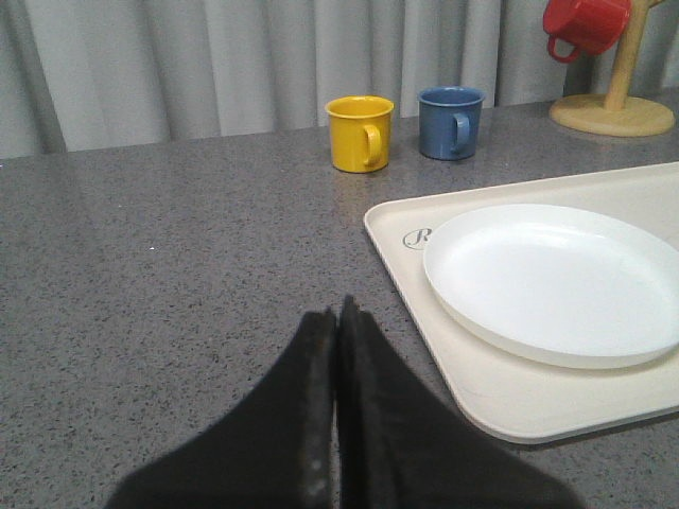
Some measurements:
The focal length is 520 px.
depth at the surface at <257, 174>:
60.0cm.
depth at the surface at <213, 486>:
5.5cm.
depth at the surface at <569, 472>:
25.8cm.
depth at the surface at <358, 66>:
72.1cm.
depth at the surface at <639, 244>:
40.7cm.
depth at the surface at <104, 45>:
62.9cm.
